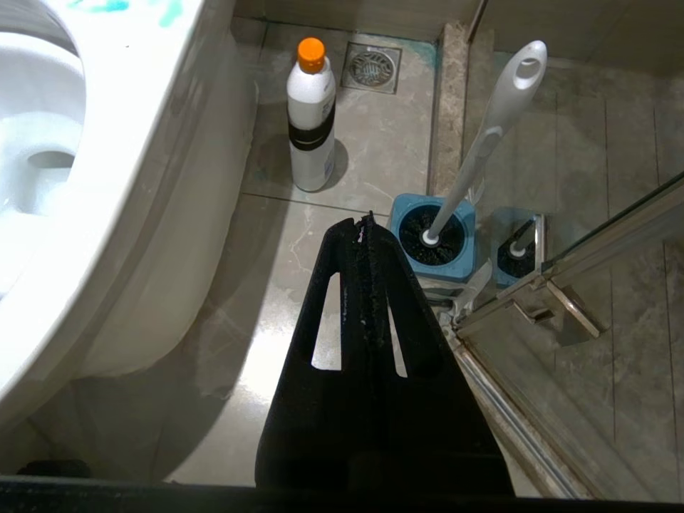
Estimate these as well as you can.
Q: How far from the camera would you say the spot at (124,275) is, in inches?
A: 13.7 inches.
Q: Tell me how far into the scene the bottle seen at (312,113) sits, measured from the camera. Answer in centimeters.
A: 56.8 centimeters.
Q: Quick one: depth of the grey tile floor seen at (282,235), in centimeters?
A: 72.1 centimeters.
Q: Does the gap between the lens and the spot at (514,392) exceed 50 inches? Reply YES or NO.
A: NO.
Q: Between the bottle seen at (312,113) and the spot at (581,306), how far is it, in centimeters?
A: 37.1 centimeters.
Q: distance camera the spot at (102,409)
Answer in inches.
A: 24.6 inches.
